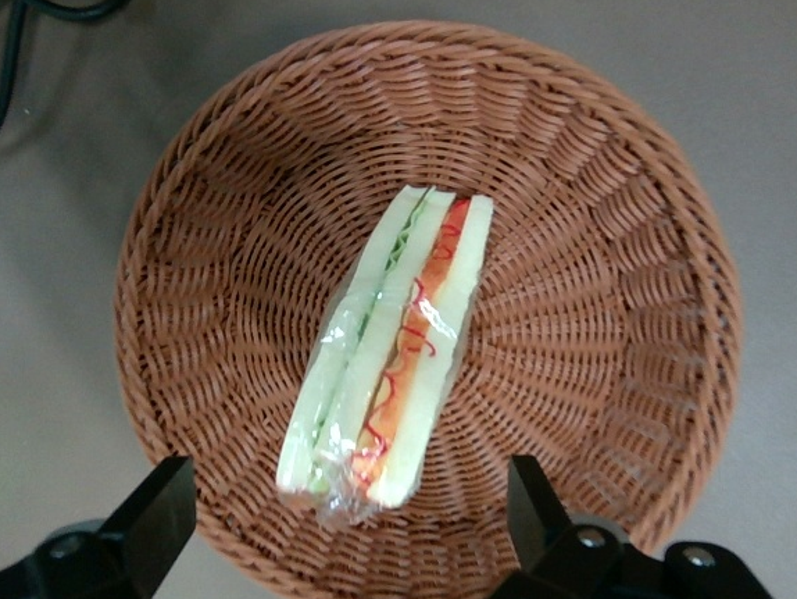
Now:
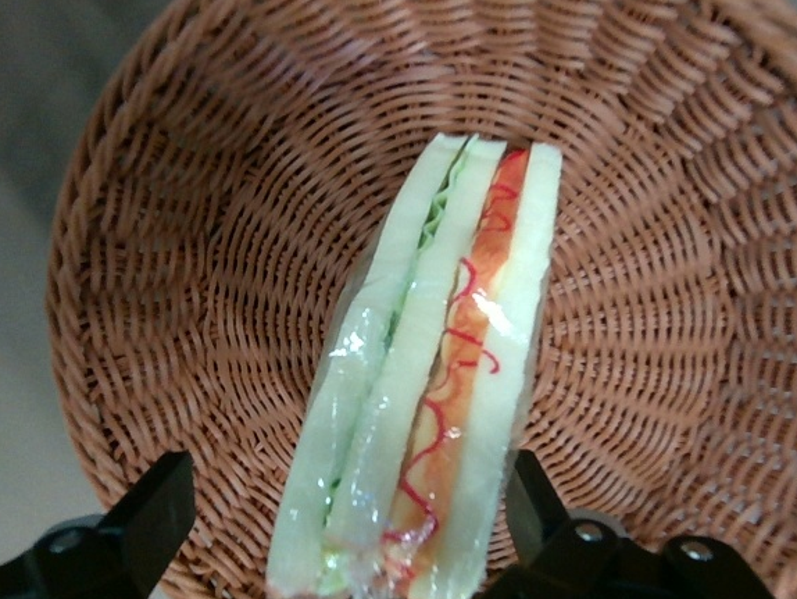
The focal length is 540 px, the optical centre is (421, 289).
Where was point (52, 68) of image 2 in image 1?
[115, 125]
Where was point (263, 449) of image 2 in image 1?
[269, 423]
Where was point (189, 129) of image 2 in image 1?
[223, 178]
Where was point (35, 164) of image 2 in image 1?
[98, 197]
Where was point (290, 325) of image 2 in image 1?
[293, 326]
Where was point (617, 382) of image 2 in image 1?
[539, 373]
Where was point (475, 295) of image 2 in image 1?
[421, 303]
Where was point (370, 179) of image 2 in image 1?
[356, 217]
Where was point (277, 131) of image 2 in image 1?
[286, 178]
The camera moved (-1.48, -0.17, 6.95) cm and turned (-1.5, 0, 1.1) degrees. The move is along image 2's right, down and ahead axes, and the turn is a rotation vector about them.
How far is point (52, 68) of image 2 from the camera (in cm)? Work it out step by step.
In image 1: (115, 125)
Lens distortion: small
Without the rotation = (115, 125) rotated by (1.5, 0, -1.1) degrees = (109, 115)
Parallax in x = 109 − 52 = 57 px
Pixels from centre = 109 − 421 = -312 px
Depth = (focal length × move right − pixels from centre × move ahead) / parallax = (540 × (-1.48) − (-312) × 6.95) / 57 = (-799.2 − (-2168.4)) / 57 = 1369.2 / 57 = 24.0 cm
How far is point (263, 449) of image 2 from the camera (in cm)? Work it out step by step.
In image 1: (269, 423)
Lens distortion: small
Without the rotation = (269, 423) rotated by (1.5, 0, -1.1) degrees = (272, 411)
Parallax in y = 411 − 449 = -38 px
Pixels from centre = 411 − 289 = 122 px
Depth = (focal length × move down − pixels from centre × move ahead) / parallax = (540 × (-0.17) − 122 × 6.95) / (-38) = (-91.8 − 847.9) / (-38) = -939.7 / (-38) = 24.7 cm
